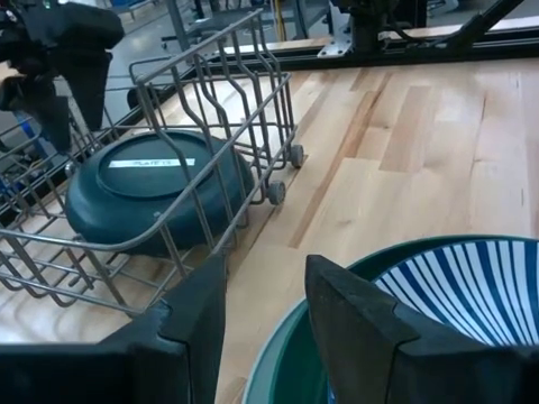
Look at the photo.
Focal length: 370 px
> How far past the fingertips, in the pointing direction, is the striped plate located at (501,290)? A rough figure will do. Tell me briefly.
That'd be 10cm.
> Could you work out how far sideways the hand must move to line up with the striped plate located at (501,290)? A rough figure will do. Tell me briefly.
16cm to the right, roughly.
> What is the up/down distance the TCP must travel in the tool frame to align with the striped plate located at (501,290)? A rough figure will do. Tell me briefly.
Nudge it 7cm down.
